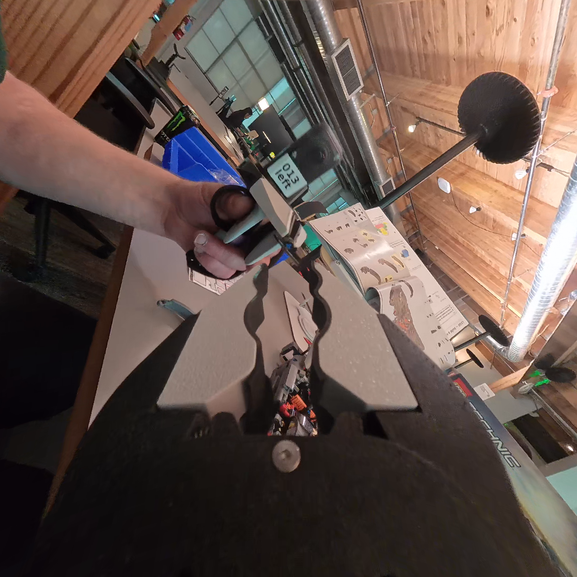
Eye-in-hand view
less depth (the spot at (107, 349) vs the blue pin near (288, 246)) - the blue pin near (288, 246)
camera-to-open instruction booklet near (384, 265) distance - 0.64 m
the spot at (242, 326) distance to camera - 0.09 m
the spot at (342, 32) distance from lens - 4.10 m
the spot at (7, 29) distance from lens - 0.36 m
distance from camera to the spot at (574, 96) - 2.18 m
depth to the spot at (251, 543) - 0.04 m
